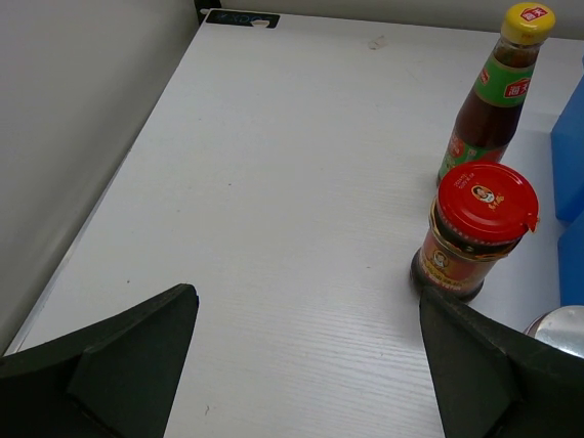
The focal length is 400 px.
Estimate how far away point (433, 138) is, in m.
0.474
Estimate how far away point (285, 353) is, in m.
0.357
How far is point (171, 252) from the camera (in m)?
0.412
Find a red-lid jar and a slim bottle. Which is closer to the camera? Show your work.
Red-lid jar: pixel (484, 210), depth ≈ 26.1 cm
Slim bottle: pixel (488, 117), depth ≈ 33.3 cm
Depths: 26.1 < 33.3
Answer: red-lid jar
